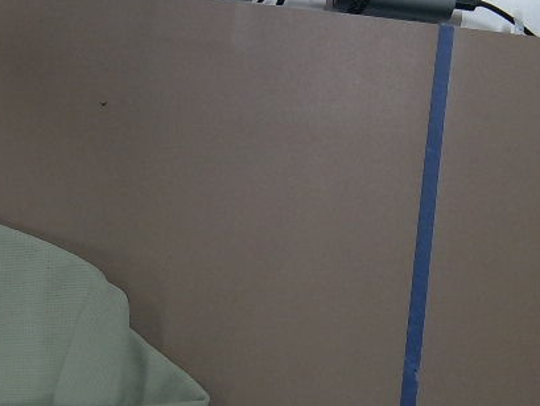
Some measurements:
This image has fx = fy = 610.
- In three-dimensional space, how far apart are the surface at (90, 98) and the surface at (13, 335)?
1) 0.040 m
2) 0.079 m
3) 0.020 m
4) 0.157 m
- 4
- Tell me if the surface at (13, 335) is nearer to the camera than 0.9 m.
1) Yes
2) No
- 1
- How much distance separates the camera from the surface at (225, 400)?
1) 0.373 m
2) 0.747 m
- 1
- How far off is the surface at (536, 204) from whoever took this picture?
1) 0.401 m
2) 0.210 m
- 1
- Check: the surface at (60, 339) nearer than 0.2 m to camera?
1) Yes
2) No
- 2
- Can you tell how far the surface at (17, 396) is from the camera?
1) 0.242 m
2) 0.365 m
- 2
